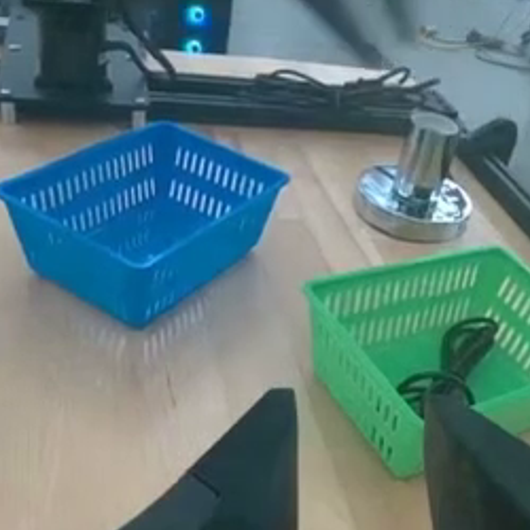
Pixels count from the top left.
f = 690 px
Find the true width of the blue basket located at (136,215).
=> 169 millimetres
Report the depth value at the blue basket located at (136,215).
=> 491 millimetres
